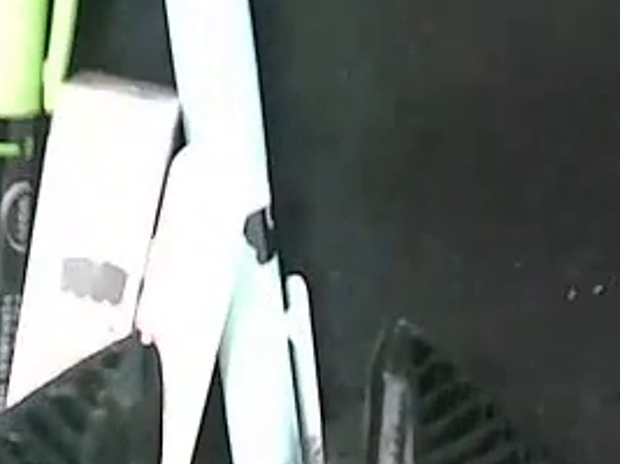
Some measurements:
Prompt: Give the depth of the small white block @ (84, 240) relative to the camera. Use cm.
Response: 14.7 cm

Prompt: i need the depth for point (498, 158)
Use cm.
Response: 16.1 cm

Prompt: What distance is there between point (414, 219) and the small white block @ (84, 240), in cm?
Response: 5.1 cm

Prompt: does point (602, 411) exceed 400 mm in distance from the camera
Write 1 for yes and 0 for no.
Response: 0

